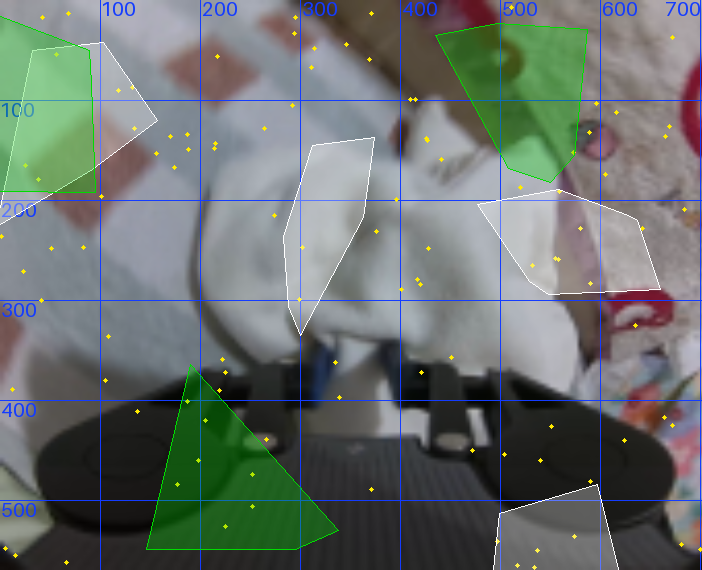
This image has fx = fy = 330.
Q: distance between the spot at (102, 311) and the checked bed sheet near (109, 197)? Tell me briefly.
Close to 66 millimeters.

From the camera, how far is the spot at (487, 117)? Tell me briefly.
402 millimeters.

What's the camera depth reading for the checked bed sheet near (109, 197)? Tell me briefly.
That's 148 millimeters.

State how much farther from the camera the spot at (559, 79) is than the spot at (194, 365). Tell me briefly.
It's 144 millimeters farther away.

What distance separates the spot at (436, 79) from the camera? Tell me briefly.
Around 389 millimeters.

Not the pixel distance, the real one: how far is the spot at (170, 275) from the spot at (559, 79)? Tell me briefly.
Approximately 469 millimeters.

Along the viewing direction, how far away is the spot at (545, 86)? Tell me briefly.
The depth is 324 millimeters.

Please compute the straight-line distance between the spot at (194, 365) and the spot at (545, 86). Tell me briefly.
Looks like 478 millimeters.

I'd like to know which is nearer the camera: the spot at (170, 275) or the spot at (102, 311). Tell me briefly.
The spot at (102, 311).

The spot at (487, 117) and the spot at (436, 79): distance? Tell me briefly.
They're about 90 millimeters apart.

